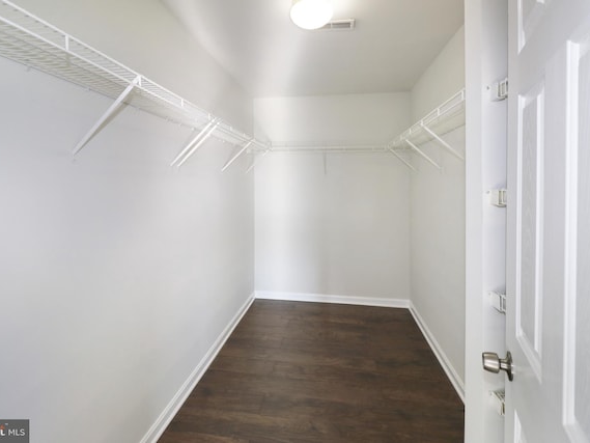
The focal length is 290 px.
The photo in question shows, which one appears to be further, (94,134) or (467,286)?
(94,134)

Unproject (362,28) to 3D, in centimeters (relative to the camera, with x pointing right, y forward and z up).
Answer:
(47, 204, 136)

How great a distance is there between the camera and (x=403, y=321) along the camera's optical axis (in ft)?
10.6

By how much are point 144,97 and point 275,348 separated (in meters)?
2.26

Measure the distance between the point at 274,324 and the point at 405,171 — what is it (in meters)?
2.34

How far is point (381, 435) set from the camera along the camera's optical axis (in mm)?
1747

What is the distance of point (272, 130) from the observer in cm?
366

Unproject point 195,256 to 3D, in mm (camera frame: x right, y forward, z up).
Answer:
(-763, 2196, -270)

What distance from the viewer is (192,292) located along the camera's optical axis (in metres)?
2.16

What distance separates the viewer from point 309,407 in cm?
196

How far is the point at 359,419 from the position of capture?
186 cm

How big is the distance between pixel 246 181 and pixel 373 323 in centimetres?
218

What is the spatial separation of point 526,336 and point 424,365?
6.64 ft

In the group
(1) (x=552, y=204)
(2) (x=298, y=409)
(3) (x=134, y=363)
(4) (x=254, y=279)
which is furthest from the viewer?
(4) (x=254, y=279)

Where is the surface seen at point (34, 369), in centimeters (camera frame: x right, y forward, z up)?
(-93, 101, -53)

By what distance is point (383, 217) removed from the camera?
357cm

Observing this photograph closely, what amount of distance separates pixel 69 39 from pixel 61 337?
1.06 m

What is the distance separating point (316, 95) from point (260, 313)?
271 cm

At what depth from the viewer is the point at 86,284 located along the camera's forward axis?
121 centimetres

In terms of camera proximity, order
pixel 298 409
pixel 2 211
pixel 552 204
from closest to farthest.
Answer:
pixel 552 204
pixel 2 211
pixel 298 409

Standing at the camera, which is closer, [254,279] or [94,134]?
[94,134]

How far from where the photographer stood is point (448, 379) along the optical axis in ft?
7.37

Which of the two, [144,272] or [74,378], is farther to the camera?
[144,272]
